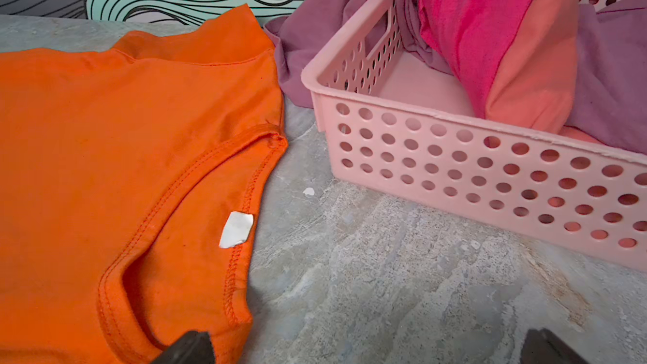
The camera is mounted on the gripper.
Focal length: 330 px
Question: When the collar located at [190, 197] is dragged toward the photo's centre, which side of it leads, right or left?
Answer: Right

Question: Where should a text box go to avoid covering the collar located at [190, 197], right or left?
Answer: Right

